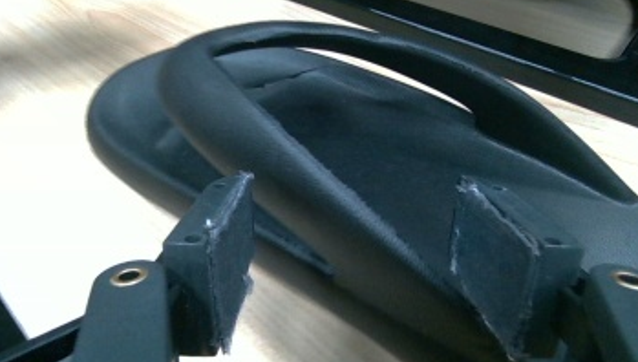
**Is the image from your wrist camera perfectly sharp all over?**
No, parts of it are blurry

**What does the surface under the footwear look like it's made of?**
Light-coloured wood or wood-look laminate

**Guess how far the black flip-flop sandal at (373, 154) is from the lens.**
Depth: 15.6 cm.

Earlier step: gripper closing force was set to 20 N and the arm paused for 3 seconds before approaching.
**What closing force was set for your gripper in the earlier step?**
20 N

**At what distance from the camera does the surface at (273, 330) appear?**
Approximately 13.0 cm.

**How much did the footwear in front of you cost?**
I can't tell its price from this photo.

